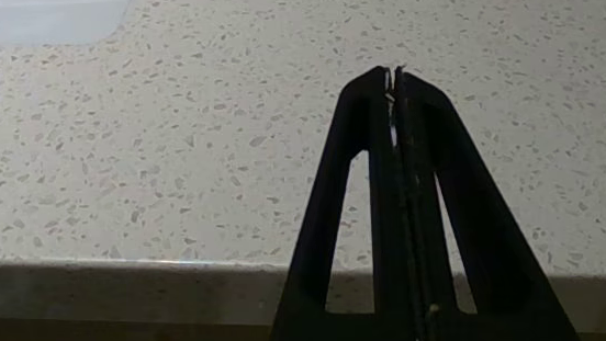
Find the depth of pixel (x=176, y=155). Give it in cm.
29.4cm
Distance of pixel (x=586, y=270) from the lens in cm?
24.9cm
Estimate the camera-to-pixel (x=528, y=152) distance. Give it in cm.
28.6cm
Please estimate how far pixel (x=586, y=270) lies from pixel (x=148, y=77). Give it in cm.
20.5cm
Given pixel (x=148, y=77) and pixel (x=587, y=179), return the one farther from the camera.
pixel (x=148, y=77)
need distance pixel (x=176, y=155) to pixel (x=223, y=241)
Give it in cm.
5.0cm
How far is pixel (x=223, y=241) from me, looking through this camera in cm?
26.3cm
